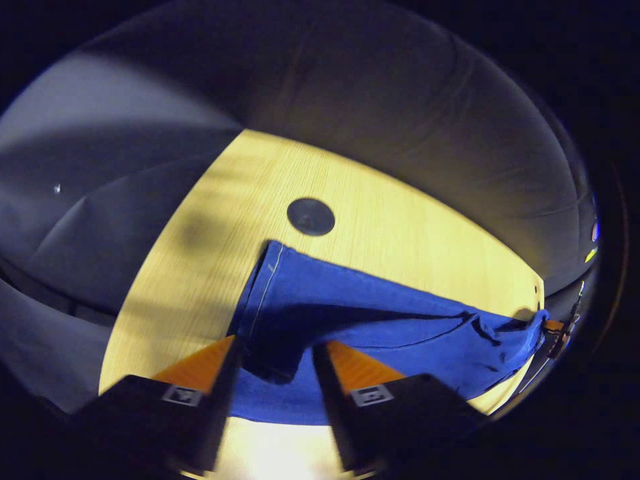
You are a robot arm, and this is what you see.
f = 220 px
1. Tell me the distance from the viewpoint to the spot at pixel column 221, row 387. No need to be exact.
approximately 7cm
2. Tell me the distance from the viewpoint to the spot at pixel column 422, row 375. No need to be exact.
approximately 7cm
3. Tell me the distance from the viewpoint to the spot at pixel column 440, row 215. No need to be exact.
approximately 33cm
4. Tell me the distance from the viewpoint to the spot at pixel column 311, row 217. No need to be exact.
approximately 24cm
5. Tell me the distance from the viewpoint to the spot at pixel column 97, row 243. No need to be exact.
approximately 23cm
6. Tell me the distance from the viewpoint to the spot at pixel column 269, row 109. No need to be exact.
approximately 21cm
